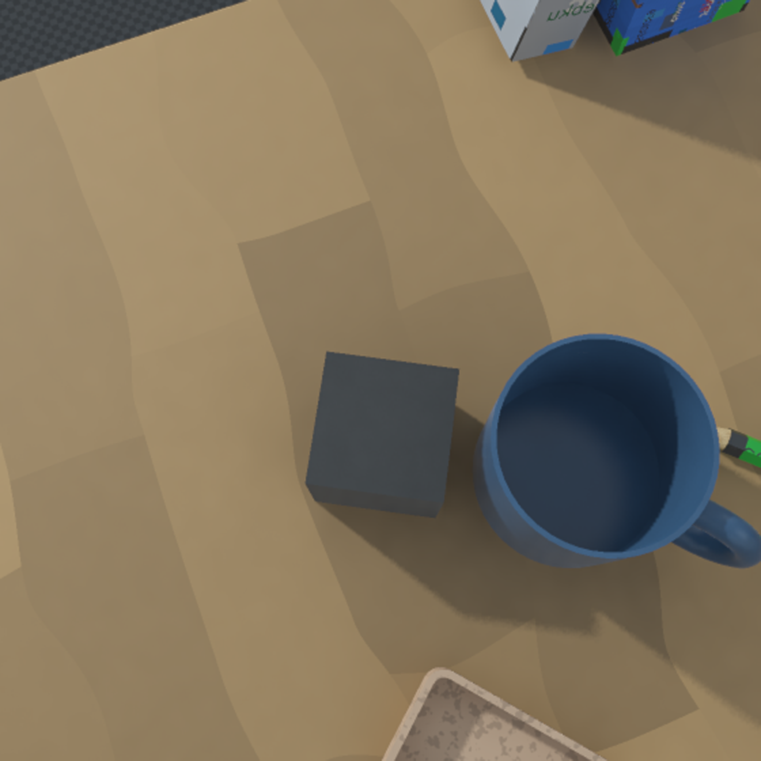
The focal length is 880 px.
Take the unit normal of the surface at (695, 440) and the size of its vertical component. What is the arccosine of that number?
About 90 deg.
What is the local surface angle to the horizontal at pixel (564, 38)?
About 90 deg.
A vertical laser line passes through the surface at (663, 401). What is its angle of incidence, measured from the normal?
About 90 deg.
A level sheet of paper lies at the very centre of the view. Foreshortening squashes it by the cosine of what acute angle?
About 15 deg.
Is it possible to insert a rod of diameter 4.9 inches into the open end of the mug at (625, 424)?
No.
